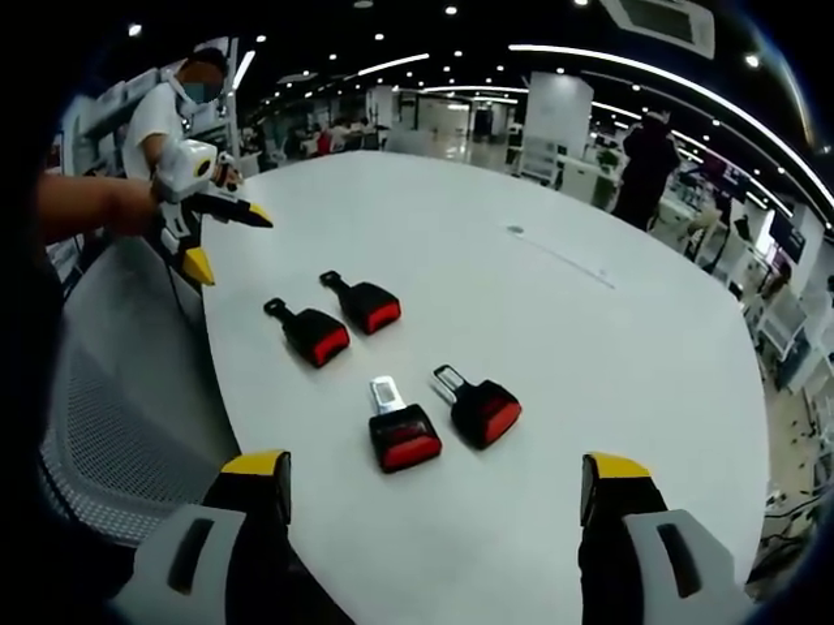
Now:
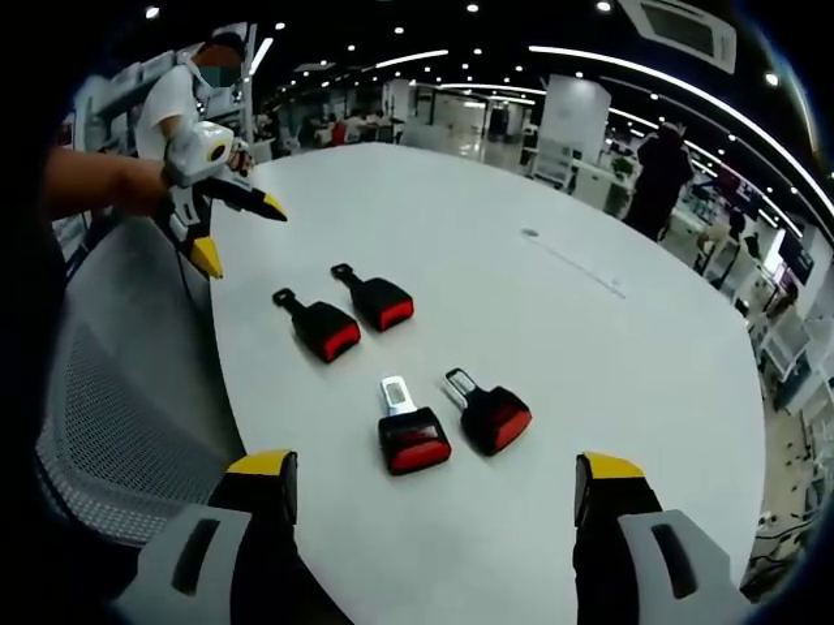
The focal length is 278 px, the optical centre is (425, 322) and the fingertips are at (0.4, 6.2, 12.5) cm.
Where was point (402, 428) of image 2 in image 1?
[391, 425]
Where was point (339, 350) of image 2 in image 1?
[329, 355]
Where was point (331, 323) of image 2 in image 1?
[321, 329]
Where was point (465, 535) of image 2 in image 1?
[462, 532]
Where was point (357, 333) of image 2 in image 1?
[346, 337]
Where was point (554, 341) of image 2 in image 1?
[543, 334]
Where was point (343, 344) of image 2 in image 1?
[333, 348]
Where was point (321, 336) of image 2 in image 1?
[311, 342]
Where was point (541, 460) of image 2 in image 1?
[533, 452]
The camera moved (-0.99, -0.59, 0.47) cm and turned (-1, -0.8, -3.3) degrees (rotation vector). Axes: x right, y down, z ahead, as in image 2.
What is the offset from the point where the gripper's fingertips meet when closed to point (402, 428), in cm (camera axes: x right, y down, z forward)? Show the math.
Match in image 1: (391, 425)
Lens distortion: small
Corrected for the turn = (391, 425) rotated by (1, 0.8, 3.3) degrees = (389, 417)
Shift in x = 389 − 402 = -13 px
Pixels from centre = 389 − 425 = -36 px
Depth = (focal length × move right − pixels from centre × move ahead) ÷ shift = (278 × (-0.99) − (-36) × 0.47) ÷ (-13) = (-275.22 − (-16.92)) ÷ (-13) = -258.3 ÷ (-13) = 19.9 cm
Right of the camera ≈ -1.7 cm
Down from the camera ≈ 8.0 cm
From the fingertips = (right, down, depth) − fingertips = (-1.7, 8.0, 19.9) − (0.4, 6.2, 12.5) = (-2.1, 1.8, 7.4) cm
Would closing now pinch that exact spot? no
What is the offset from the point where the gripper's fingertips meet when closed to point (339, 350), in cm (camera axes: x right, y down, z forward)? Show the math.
Match in image 1: (329, 355)
Lens distortion: small
Corrected for the turn = (329, 355) rotated by (1, 0.8, 3.3) degrees = (332, 345)
Shift in x = 332 − 339 = -7 px, too small to triangulate
Estimated depth ≈ 27.5 cm
Right of the camera ≈ -8.8 cm
Down from the camera ≈ 2.9 cm
From the fingertips = (right, down, depth) − fingertips = (-8.8, 2.9, 27.5) − (0.4, 6.2, 12.5) = (-9.2, -3.3, 15.0) cm
Would closing now pinch that exact spot? no
